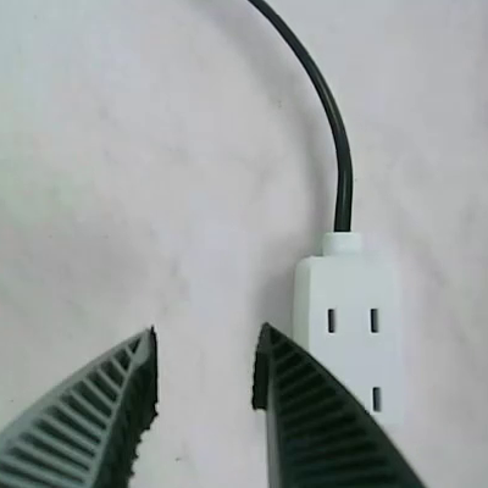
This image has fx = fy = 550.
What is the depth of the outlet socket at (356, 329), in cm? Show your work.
Real span ≈ 2.9 cm
Endpoints: (293, 329), (400, 329)
Span in the image = 400 - 293 = 107 px
Depth = focal length · real span / span in the image = 550 · 2.9 / 107 = 14.9 cm
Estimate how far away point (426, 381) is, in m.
0.170
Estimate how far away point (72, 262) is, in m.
0.181
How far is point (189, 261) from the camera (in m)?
0.178
